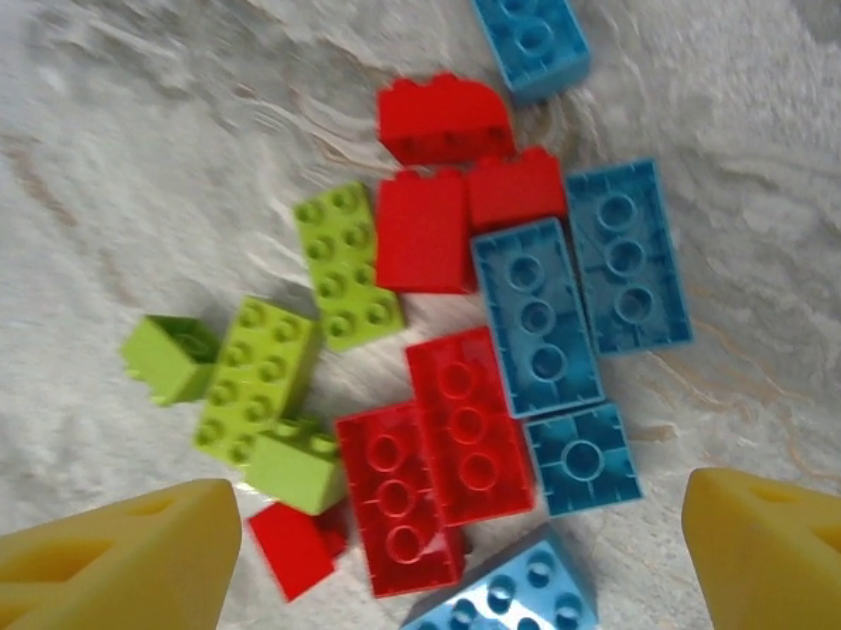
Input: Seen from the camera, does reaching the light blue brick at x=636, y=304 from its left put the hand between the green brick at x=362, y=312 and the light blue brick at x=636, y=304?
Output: Yes
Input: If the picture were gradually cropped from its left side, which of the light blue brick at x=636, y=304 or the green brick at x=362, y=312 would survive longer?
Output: The light blue brick
